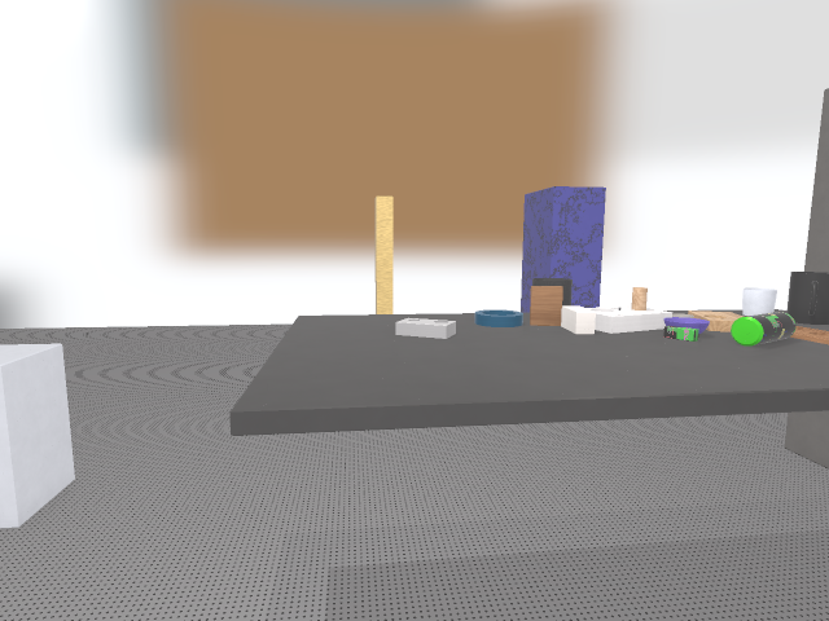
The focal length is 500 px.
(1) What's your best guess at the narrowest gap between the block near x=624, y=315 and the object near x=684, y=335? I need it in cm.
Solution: 6
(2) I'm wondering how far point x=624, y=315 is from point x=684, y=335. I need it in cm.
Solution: 12
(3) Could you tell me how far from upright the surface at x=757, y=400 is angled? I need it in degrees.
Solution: 0
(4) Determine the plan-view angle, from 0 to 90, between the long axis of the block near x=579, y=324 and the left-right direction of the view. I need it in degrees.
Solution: 88
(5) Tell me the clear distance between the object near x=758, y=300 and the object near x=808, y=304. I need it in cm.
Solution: 4
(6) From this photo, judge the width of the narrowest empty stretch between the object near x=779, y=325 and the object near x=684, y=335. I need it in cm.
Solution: 5
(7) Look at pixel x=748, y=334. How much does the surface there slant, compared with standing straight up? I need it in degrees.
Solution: 0
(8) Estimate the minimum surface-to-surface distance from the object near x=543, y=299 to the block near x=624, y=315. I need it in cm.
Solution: 3
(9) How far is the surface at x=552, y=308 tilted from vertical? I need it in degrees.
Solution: 0
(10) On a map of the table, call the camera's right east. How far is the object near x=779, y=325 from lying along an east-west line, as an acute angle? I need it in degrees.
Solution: 32
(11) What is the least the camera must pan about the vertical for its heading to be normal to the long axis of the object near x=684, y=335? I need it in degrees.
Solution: 47
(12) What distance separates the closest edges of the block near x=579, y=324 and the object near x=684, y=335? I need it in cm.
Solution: 13
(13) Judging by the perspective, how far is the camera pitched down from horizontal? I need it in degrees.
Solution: 8
